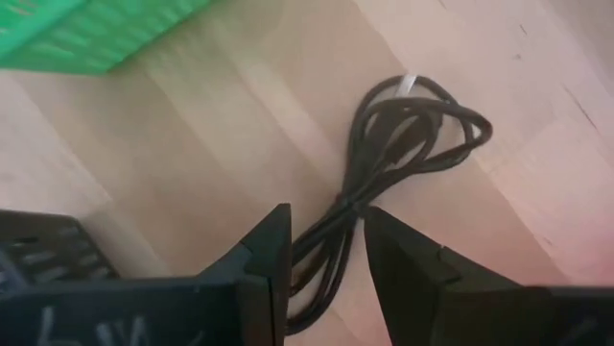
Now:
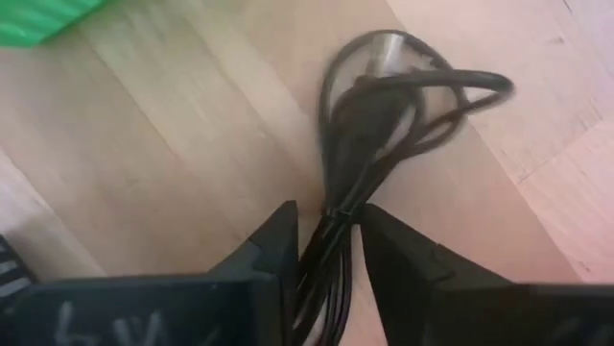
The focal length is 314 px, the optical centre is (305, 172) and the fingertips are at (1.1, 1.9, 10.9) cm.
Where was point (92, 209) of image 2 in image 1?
[145, 200]
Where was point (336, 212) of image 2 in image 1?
[346, 201]
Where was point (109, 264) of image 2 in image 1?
[159, 247]
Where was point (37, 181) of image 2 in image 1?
[103, 178]
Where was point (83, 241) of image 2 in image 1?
[139, 226]
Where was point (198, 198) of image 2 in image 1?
[233, 195]
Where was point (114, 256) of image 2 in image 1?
[163, 239]
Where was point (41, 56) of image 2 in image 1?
[107, 81]
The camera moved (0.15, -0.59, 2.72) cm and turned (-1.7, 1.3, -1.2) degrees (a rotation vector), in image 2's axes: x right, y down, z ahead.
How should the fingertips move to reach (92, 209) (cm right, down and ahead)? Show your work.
Match in image 1: (145, 200)
Lens distortion: small
Without the rotation = (145, 200) rotated by (1.7, -1.3, 1.2) degrees = (136, 187)
Shift in x = 136 - 92 = 44 px
Pixels from centre = 136 - 305 = -169 px
Depth = (focal length * move right - pixels from centre * move ahead) / shift = (314 * 0.15 - (-169) * 2.72) / 44 = (47.1 - (-459.68)) / 44 = 506.78 / 44 = 11.5 cm
Right of the camera = (x - centre x) * depth / focal length = (92 - 305) * 11.5 / 314 = -7.8 cm
Down from the camera = (y - centre y) * depth / focal length = (209 - 172) * 11.5 / 314 = 1.4 cm
Offset = (right, down, depth) - fingertips = (-7.8, 1.4, 11.5) - (1.1, 1.9, 10.9) = (-8.9, -0.5, 0.6) cm
Between the fingers? no
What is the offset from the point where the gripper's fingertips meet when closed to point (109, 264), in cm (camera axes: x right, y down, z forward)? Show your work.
Match in image 1: (159, 247)
Lens distortion: small
Without the rotation = (159, 247) rotated by (1.7, -1.3, 1.2) degrees = (150, 235)
Shift in x = 150 - 109 = 41 px
Pixels from centre = 150 - 305 = -155 px
Depth = (focal length * move right - pixels from centre * move ahead) / shift = (314 * 0.15 - (-155) * 2.72) / 41 = (47.1 - (-421.6)) / 41 = 468.7 / 41 = 11.4 cm
Right of the camera = (x - centre x) * depth / focal length = (109 - 305) * 11.4 / 314 = -7.1 cm
Down from the camera = (y - centre y) * depth / focal length = (264 - 172) * 11.4 / 314 = 3.3 cm
Offset = (right, down, depth) - fingertips = (-7.1, 3.3, 11.4) - (1.1, 1.9, 10.9) = (-8.2, 1.4, 0.5) cm
Between the fingers? no
